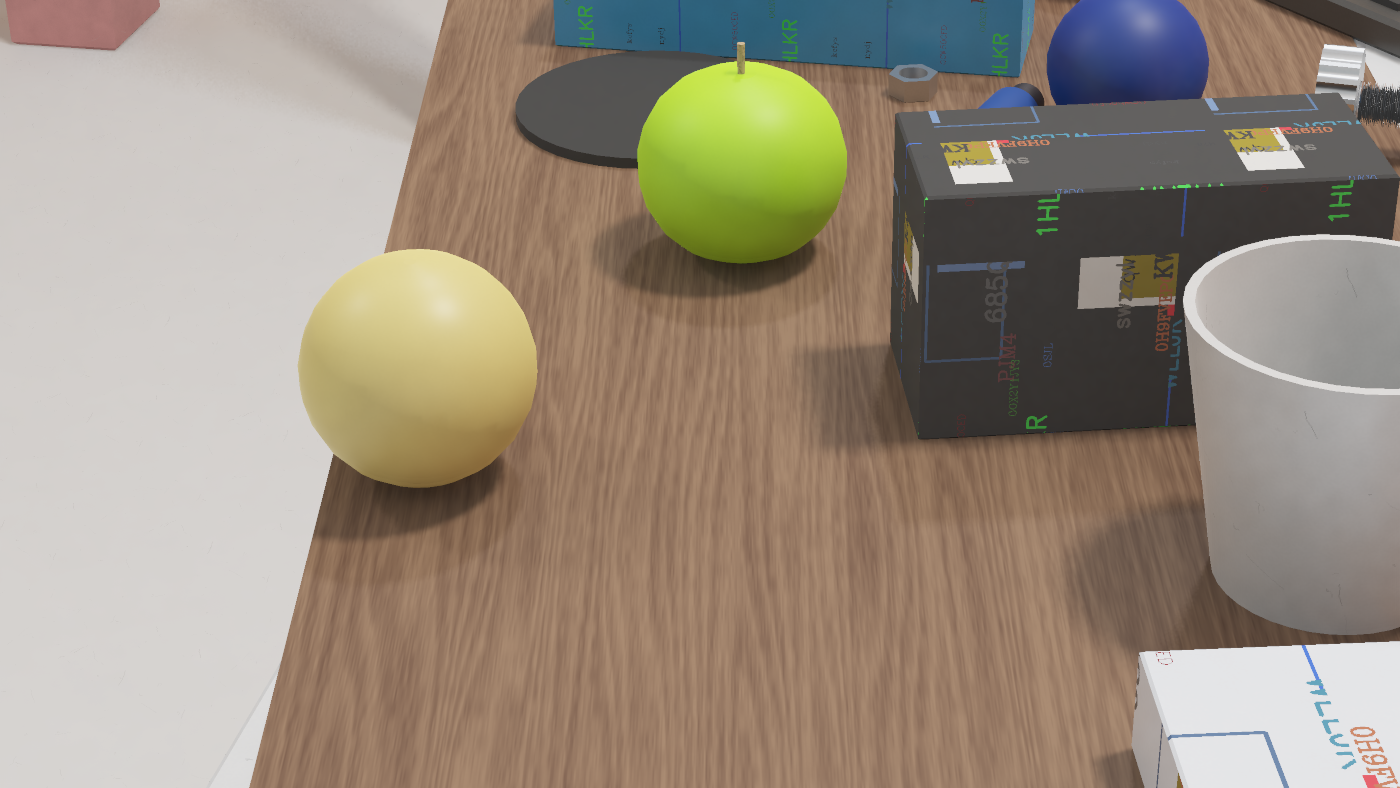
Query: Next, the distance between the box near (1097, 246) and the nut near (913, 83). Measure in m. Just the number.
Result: 0.250
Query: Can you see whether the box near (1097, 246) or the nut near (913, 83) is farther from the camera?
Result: nut
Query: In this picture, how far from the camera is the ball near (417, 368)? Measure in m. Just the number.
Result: 0.709
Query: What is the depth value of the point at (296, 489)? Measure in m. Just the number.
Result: 1.910
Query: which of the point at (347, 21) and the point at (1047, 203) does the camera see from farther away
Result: point at (347, 21)
